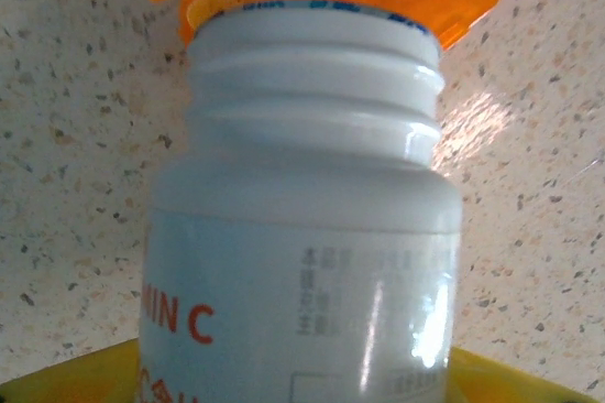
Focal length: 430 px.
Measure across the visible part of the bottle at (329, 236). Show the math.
True span: about 4.1 cm
Endpoints: (150, 225), (457, 244)
Span in pixels = sqrt((457 - 150)^2 + (244 - 225)^2) = 308 px
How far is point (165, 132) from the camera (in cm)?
10.8
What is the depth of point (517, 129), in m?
0.120
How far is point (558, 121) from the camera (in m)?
0.121
